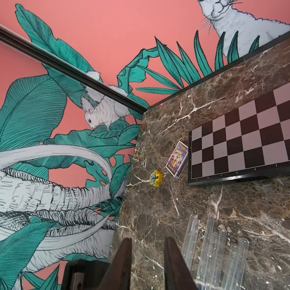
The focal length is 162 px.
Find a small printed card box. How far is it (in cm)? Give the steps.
Pixel: (177, 159)
Endpoints: (171, 173), (186, 145)
Size in pixels = sqrt((186 - 171)^2 + (173 - 145)^2) = 32 px
True size ≈ 9.1 cm
Depth = focal length * true size / size in pixels = 162 * 9.1 / 32 = 46.1 cm
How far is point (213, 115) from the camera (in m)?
0.435
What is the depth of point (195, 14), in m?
0.381
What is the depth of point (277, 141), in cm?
26.7
